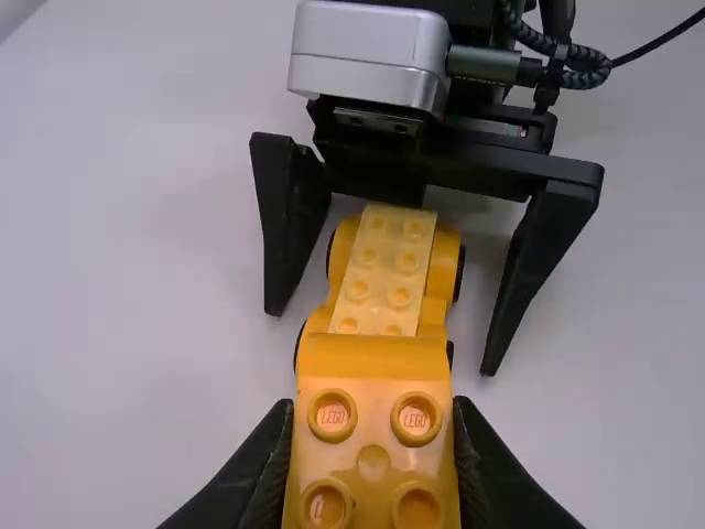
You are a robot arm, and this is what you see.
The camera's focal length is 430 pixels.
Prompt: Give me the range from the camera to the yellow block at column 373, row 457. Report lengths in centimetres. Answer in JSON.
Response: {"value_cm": 8.3}

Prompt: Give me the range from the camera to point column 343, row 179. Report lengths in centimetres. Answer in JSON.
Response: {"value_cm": 21.3}

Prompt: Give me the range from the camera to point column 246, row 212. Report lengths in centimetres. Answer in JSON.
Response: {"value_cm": 24.5}

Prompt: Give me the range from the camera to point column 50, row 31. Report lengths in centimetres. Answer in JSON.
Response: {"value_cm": 38.0}

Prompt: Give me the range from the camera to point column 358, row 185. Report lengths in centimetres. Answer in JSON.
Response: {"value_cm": 21.2}

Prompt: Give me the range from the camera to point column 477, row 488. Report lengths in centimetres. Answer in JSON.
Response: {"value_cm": 6.5}

